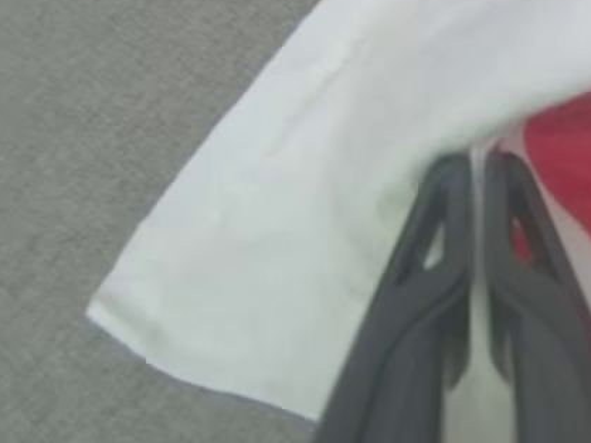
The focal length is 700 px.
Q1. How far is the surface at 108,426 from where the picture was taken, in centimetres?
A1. 20.3

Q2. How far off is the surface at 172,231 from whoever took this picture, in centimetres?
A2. 20.5

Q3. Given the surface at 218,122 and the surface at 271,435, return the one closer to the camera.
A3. surface at 271,435

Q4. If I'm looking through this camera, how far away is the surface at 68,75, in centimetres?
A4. 24.1

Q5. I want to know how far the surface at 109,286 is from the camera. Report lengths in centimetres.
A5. 21.1

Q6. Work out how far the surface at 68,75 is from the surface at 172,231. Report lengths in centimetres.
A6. 7.1

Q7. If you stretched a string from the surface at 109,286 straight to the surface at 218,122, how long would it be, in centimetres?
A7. 5.3

